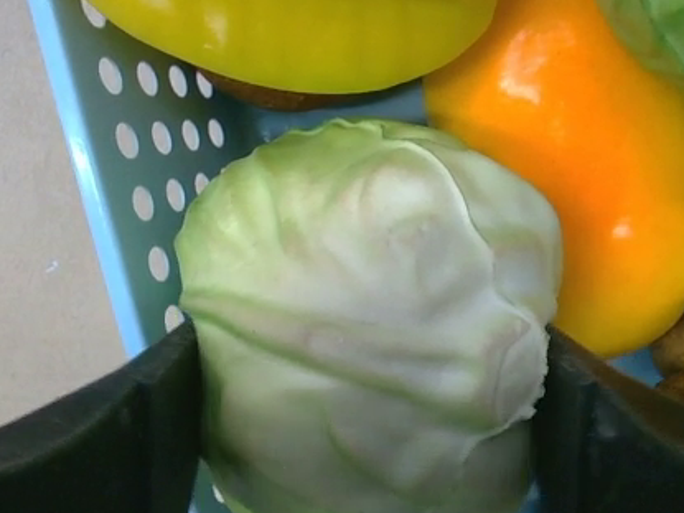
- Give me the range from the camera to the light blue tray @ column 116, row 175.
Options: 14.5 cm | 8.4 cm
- 14.5 cm
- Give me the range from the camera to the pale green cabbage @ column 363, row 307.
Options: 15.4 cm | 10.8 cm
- 10.8 cm
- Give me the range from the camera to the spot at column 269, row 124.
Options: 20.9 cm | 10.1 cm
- 20.9 cm
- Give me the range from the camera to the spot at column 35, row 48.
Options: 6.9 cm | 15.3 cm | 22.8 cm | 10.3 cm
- 22.8 cm
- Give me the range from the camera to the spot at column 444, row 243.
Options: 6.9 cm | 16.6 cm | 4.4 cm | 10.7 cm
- 10.7 cm
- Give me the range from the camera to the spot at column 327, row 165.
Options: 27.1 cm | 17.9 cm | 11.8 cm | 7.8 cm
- 11.8 cm
